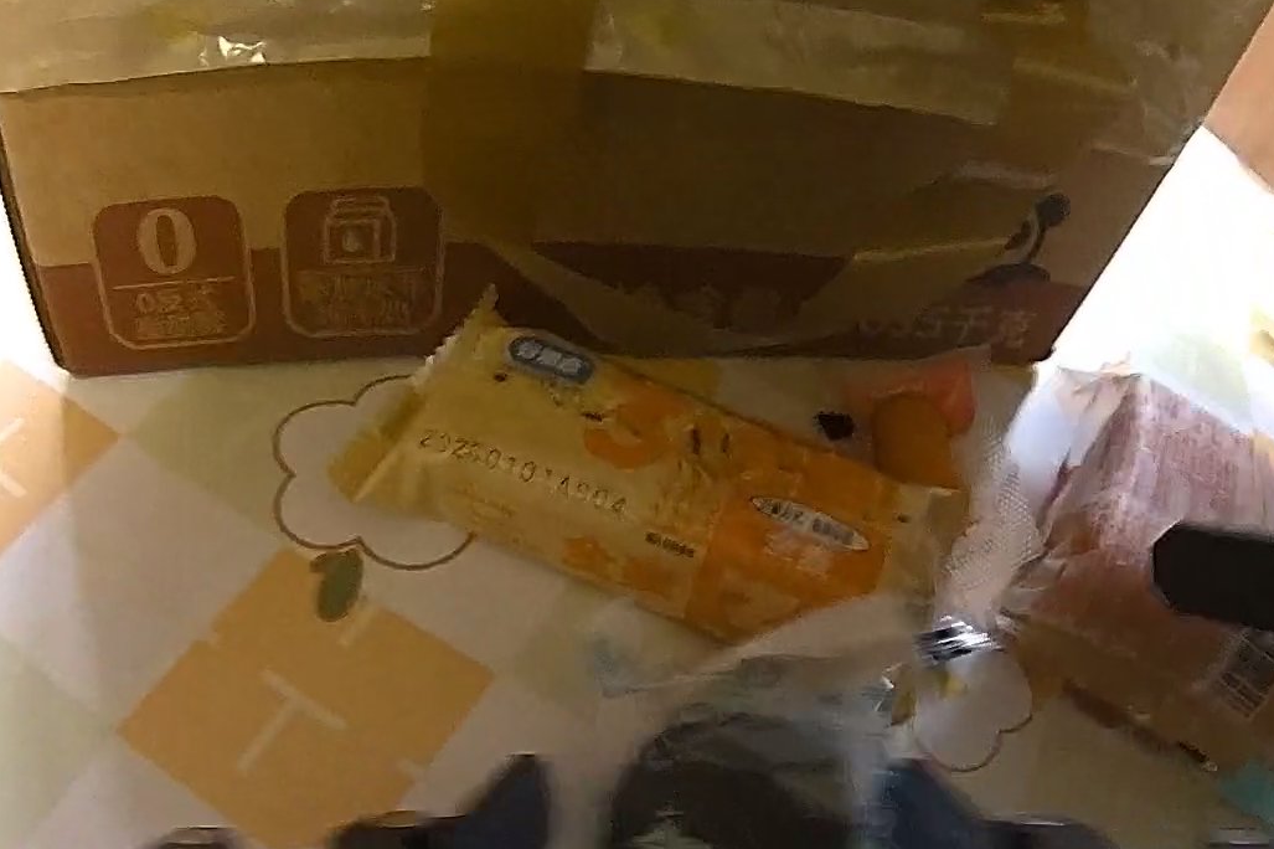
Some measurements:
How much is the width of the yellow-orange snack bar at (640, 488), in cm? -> Approximately 4.3 centimetres.
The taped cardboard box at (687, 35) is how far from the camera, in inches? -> Approximately 6.0 inches.
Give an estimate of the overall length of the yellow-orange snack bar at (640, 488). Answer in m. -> Approximately 0.107 metres.
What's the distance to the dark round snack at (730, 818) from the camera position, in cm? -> Approximately 13.3 centimetres.
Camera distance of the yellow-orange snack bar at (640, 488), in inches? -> Approximately 6.8 inches.
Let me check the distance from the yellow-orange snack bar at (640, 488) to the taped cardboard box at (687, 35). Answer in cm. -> Approximately 8.8 centimetres.
